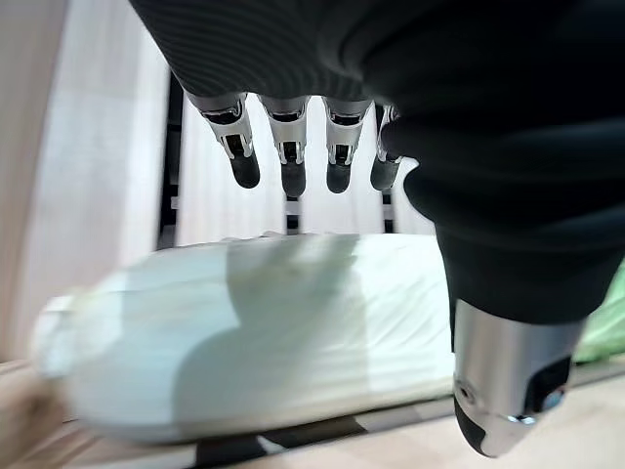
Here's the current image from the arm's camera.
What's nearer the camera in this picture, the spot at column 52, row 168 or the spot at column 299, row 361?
spot at column 299, row 361
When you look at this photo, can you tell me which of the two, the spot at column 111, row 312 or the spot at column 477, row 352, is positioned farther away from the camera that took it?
spot at column 111, row 312
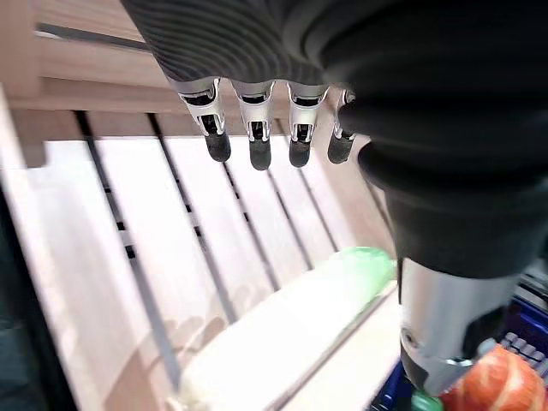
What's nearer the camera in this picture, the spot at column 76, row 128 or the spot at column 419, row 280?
spot at column 419, row 280
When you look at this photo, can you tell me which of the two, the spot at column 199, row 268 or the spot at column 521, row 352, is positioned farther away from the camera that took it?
spot at column 521, row 352
